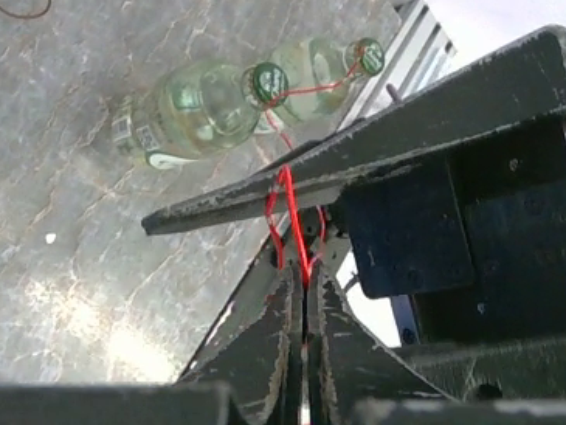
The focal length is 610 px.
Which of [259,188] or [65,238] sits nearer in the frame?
[259,188]

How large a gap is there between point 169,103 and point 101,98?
0.331ft

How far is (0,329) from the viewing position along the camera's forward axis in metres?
0.414

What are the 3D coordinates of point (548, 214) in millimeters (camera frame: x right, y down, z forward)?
(65, 1, 147)

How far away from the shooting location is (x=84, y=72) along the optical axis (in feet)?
1.523

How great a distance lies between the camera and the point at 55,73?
45.0 cm

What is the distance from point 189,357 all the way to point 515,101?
0.102 meters

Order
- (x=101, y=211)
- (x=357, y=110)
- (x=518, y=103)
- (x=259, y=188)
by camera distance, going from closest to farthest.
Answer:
(x=518, y=103)
(x=259, y=188)
(x=101, y=211)
(x=357, y=110)

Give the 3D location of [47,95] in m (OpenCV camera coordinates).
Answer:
(-0.170, -0.085, 0.446)

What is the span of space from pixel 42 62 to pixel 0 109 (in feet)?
0.154

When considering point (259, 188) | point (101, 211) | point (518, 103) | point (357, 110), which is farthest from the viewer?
point (357, 110)

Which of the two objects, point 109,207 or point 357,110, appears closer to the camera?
point 109,207

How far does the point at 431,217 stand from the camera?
158 millimetres

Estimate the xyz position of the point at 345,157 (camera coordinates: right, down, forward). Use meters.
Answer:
(0.016, -0.014, 0.159)

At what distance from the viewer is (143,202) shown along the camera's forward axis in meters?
0.487

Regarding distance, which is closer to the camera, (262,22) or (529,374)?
(529,374)

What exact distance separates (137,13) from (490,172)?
1.352 ft

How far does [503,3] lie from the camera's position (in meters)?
0.702

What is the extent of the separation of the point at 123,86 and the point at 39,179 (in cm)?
10.0

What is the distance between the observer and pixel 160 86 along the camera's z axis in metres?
0.408

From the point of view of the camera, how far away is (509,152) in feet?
0.497

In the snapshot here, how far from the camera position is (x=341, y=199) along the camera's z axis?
0.173 meters

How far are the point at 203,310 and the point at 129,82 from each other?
19.5 centimetres
